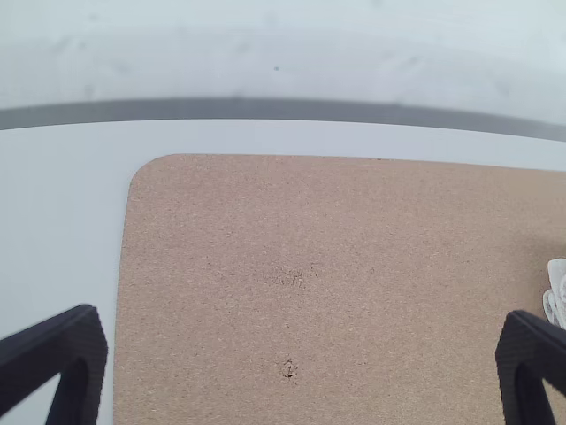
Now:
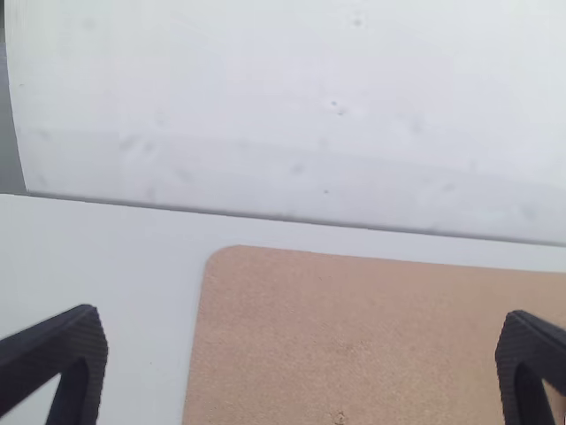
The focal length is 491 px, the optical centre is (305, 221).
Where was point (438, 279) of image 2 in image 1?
[401, 179]
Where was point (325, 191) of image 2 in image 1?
[275, 69]
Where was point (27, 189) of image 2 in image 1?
out of view
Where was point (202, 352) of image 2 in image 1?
[129, 297]
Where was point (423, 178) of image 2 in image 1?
[383, 51]
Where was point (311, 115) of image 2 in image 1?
out of view
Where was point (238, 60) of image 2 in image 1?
out of view
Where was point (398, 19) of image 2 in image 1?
out of view
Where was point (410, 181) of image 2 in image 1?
[369, 54]
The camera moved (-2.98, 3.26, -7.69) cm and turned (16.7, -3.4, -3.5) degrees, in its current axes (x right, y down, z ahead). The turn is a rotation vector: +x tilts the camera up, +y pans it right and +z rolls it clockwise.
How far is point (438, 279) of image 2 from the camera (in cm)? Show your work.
Same point in image 1: (401, 179)
Lens distortion: too large to triangulate
Estimated depth ≈ 49.5 cm
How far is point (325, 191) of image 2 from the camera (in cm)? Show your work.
Same point in image 1: (275, 69)
Lens distortion: too large to triangulate
Estimated depth ≈ 83.4 cm
